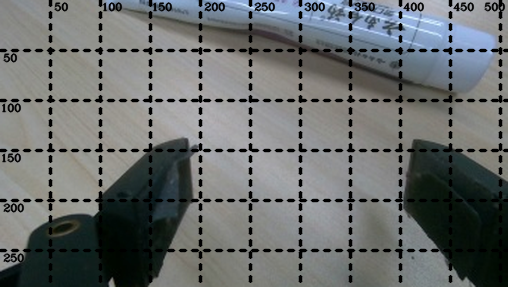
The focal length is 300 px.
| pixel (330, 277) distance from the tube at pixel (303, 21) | 10.7 cm. |
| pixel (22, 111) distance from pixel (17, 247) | 6.6 cm. |
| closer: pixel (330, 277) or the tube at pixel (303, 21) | Pixel (330, 277). |
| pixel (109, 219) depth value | 6.5 cm. |
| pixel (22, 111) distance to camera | 15.2 cm. |
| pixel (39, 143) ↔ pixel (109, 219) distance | 10.5 cm. |
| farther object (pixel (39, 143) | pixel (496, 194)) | Pixel (39, 143). |
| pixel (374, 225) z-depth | 11.7 cm. |
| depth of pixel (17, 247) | 12.3 cm. |
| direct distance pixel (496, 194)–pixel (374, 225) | 6.2 cm. |
